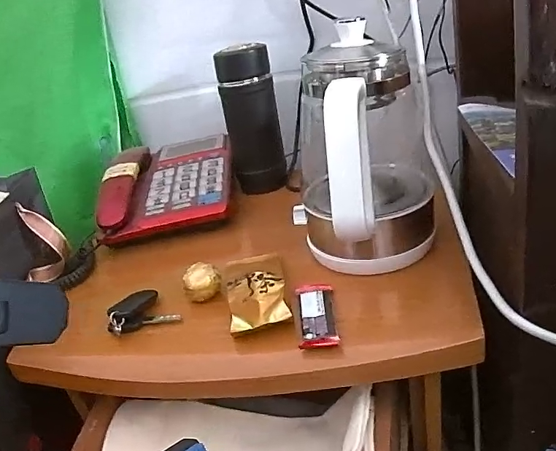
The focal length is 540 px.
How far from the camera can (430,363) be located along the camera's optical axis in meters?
0.422

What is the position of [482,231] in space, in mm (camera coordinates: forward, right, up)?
(489, 191, -2)

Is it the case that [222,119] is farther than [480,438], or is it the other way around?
[222,119]

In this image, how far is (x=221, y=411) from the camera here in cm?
56.4

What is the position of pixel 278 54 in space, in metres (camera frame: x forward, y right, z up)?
(0.778, -0.006, 0.252)

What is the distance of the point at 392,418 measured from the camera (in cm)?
46.3

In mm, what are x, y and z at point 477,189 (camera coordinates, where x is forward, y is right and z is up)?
(505, 191, 39)

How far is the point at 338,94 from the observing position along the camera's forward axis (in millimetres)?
423

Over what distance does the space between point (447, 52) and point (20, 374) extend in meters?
0.666

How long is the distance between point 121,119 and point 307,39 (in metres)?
0.308

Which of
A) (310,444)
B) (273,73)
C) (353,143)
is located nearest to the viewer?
(353,143)

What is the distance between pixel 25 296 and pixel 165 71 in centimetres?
72.9

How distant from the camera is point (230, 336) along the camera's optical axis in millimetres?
480

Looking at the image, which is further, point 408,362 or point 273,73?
point 273,73

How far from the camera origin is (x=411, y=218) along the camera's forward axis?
1.636ft

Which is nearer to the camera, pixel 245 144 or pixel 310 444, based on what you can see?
pixel 310 444

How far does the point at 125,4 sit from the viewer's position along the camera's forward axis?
779 mm

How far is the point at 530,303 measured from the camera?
0.376 meters

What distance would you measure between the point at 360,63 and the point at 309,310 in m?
0.219

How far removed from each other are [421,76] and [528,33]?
0.720 feet

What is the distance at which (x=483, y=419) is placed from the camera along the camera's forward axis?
0.545m

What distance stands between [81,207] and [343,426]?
0.545 meters

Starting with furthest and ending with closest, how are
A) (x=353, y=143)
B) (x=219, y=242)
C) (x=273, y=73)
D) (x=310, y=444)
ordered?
1. (x=273, y=73)
2. (x=219, y=242)
3. (x=310, y=444)
4. (x=353, y=143)
